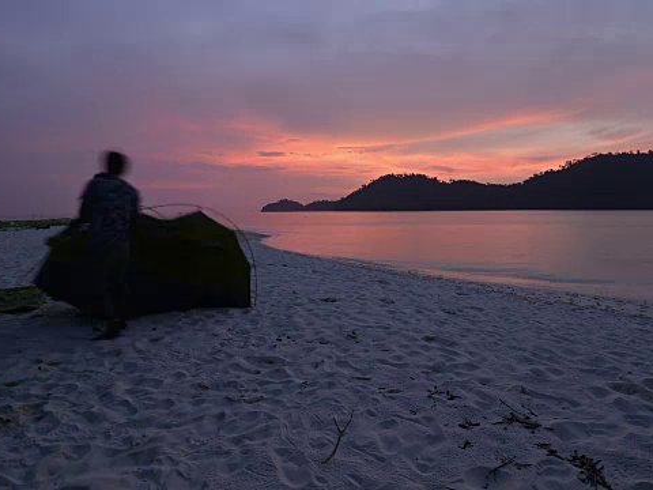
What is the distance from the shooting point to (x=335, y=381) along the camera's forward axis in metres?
5.33

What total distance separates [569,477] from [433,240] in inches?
1645

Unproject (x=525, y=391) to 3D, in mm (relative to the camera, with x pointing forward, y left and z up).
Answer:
(5125, -2242, -1648)

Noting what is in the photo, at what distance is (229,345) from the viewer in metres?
6.70

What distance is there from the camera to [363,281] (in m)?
13.5

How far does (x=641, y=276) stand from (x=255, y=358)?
19.6 m

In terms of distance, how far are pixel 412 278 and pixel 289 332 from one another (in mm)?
8823

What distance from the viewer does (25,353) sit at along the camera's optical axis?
6.17 metres

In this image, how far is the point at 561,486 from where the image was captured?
336 centimetres

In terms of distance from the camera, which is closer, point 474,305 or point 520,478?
point 520,478

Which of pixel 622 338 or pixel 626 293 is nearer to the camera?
pixel 622 338

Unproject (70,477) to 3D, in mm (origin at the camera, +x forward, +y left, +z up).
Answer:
(3377, 1878, -1701)

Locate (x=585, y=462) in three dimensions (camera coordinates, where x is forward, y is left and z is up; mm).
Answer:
(3667, -2090, -1751)

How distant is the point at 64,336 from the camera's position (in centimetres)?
689

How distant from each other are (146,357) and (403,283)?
8.49 meters

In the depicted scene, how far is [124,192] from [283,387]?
152 inches

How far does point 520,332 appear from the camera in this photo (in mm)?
7772

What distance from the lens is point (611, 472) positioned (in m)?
3.56

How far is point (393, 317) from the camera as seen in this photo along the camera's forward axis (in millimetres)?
8563

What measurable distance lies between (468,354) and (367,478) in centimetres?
343

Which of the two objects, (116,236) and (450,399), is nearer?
(450,399)

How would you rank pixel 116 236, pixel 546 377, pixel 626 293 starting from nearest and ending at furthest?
1. pixel 546 377
2. pixel 116 236
3. pixel 626 293

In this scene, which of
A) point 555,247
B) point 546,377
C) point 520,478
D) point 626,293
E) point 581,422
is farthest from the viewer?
point 555,247
